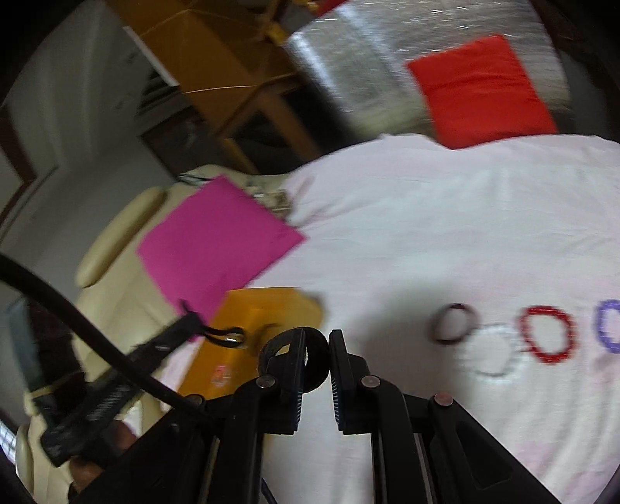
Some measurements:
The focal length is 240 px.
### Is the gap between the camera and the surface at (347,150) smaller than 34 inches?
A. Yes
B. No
A. Yes

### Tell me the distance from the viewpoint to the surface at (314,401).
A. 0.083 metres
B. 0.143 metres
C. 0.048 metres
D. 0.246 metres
D. 0.246 metres

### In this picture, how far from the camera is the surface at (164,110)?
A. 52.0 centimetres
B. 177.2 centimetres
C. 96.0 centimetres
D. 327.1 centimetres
D. 327.1 centimetres

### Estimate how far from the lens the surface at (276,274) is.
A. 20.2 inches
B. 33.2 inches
A. 20.2 inches

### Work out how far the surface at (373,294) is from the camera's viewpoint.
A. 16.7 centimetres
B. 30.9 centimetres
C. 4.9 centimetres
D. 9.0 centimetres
B. 30.9 centimetres

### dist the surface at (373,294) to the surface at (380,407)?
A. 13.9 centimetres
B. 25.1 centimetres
B. 25.1 centimetres

